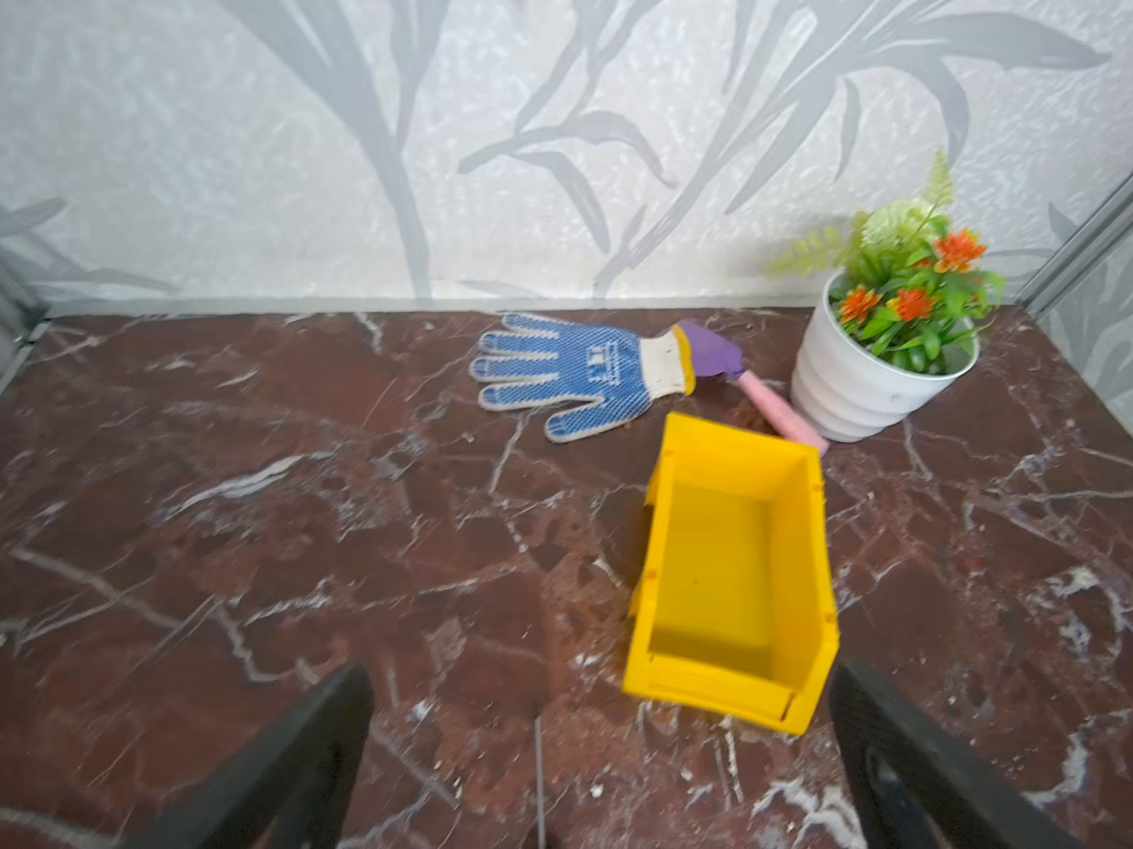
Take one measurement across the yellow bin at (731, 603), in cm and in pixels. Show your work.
Actual size: about 12.3 cm
Edge pixels: (647, 552), (832, 597)
Apparent size = sqrt((832 - 647)^2 + (597 - 552)^2) = 190 px
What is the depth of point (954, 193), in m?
0.54
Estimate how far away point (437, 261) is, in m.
0.52
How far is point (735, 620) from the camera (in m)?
0.37
